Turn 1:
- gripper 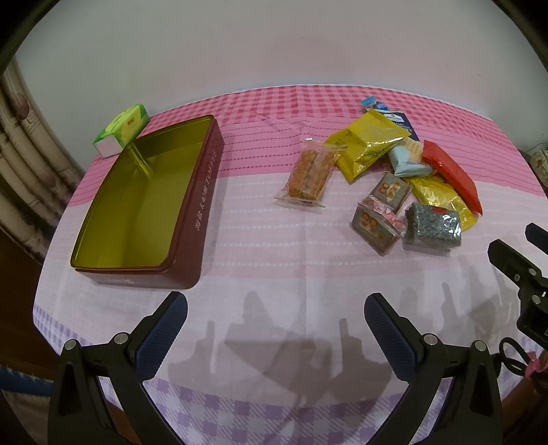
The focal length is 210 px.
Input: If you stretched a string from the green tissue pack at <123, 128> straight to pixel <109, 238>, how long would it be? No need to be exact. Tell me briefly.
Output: Straight line: 0.29 m.
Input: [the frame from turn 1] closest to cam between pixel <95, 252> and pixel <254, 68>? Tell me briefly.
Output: That would be pixel <95, 252>.
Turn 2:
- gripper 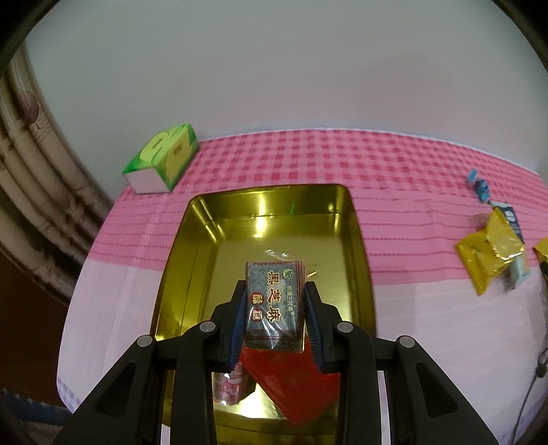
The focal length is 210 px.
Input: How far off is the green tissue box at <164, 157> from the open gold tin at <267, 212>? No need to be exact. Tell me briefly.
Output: Somewhere around 0.20 m.
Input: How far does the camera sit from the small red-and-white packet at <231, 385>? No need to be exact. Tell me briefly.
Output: 0.13 m, roughly.
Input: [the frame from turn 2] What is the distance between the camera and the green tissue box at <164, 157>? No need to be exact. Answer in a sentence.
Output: The camera is 0.30 m from the green tissue box at <164, 157>.
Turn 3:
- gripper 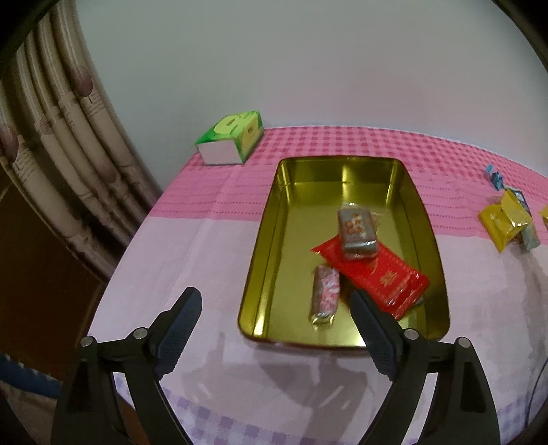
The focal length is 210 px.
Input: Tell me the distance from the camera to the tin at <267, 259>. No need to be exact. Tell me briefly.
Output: Depth: 0.23 m.
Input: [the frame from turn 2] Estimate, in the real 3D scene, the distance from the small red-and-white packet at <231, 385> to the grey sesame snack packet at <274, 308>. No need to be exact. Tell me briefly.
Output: It's about 0.09 m.
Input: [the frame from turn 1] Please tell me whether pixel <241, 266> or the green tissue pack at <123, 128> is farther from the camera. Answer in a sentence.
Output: The green tissue pack at <123, 128> is the more distant one.
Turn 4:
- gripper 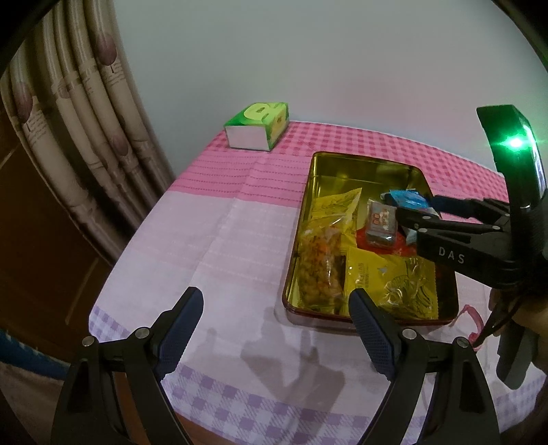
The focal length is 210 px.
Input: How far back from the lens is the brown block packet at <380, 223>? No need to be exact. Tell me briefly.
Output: That's 0.20 m.
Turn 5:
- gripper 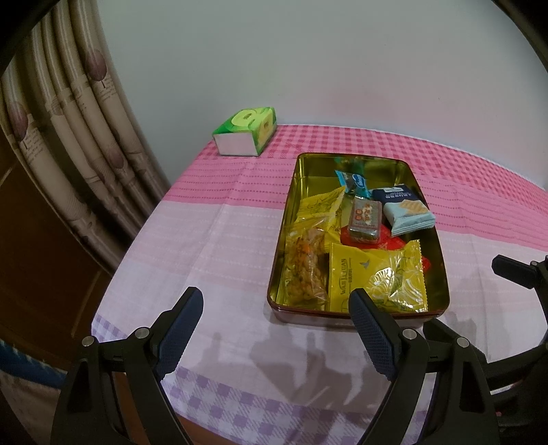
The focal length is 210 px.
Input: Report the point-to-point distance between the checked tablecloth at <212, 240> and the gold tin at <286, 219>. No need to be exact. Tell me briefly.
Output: The distance is about 0.12 m.
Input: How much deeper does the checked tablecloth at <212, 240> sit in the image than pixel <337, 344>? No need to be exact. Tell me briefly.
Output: The checked tablecloth at <212, 240> is 0.11 m farther back.
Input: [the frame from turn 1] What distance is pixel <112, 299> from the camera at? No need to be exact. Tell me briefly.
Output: I'd say 0.19 m.
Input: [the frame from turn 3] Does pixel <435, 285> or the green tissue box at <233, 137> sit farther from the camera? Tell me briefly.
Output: The green tissue box at <233, 137> is deeper.
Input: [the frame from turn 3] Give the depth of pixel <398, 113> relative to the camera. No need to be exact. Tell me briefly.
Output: Pixel <398, 113> sits about 0.36 m away.
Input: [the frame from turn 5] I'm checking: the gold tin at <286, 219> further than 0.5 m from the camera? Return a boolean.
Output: False
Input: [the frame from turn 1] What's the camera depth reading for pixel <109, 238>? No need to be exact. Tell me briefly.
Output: About 0.24 m from the camera.
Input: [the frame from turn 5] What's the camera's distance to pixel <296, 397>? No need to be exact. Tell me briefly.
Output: About 0.15 m from the camera.
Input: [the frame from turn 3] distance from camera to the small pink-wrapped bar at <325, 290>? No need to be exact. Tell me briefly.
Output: Looks like 0.18 m.
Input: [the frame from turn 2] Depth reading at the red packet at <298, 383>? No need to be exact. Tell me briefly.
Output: That's 0.12 m.
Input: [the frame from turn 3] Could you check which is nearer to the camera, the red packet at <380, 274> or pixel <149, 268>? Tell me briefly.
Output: Pretty sure it's the red packet at <380, 274>.
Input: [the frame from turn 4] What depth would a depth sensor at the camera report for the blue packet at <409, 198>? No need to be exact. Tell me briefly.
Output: The depth is 0.23 m.
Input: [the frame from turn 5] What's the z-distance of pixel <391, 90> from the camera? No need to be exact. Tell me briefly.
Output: 0.34 m, roughly.
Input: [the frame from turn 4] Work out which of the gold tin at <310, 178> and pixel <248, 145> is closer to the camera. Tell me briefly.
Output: The gold tin at <310, 178> sits closer.
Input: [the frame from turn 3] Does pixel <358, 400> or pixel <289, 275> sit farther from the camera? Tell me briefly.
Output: Pixel <289, 275> is more distant.
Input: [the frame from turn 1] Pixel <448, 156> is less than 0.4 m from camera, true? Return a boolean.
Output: True
